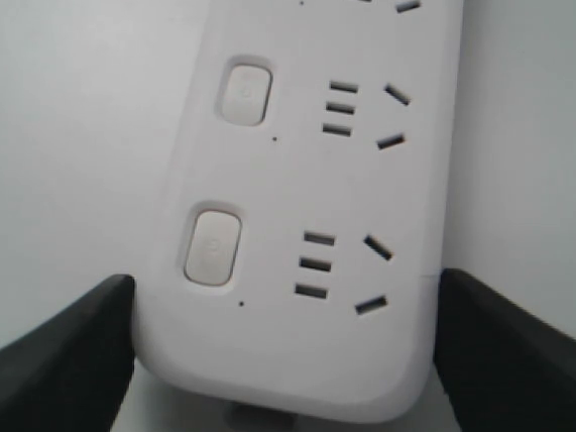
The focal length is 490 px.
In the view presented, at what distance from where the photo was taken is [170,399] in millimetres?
135

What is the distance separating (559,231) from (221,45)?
11.3 centimetres

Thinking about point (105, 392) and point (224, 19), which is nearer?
point (105, 392)

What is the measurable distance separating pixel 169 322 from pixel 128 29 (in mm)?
104

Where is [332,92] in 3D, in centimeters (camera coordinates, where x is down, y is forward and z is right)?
(-3.1, 12.6, 1.1)

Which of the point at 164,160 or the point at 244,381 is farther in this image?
the point at 164,160

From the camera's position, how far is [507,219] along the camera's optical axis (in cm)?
15.3

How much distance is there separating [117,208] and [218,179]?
0.150 ft

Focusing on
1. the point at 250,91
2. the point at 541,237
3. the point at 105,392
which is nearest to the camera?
the point at 105,392

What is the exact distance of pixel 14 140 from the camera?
0.15 metres

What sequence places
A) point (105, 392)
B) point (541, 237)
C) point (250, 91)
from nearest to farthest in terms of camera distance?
point (105, 392) < point (250, 91) < point (541, 237)

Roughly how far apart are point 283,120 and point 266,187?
18 mm

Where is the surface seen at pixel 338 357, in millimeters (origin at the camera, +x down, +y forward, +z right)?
(31, 110, 11)

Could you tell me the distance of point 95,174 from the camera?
15.1cm

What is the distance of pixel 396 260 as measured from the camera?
0.12 metres

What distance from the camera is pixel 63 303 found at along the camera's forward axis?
0.14 m

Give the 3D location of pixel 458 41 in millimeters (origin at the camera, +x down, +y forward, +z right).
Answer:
(-48, 135, 46)

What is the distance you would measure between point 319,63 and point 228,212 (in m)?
0.05

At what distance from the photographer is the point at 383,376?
0.11 m

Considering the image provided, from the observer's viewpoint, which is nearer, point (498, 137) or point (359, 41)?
point (359, 41)

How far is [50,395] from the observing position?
0.08m

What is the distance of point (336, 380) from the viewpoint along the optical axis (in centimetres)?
10.9

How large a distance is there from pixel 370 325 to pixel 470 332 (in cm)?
2.1
